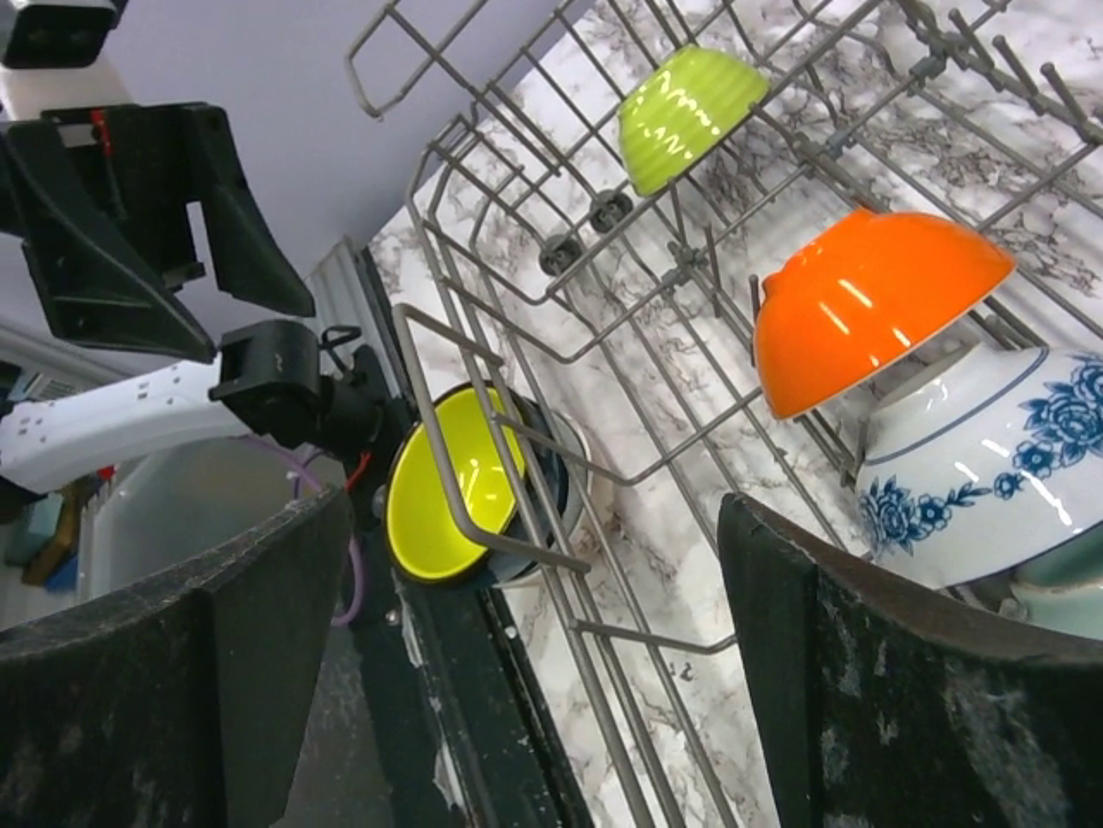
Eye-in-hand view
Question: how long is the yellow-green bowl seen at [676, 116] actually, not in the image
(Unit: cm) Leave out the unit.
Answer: 8.6

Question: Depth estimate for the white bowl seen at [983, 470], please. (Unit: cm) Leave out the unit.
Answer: 21.4

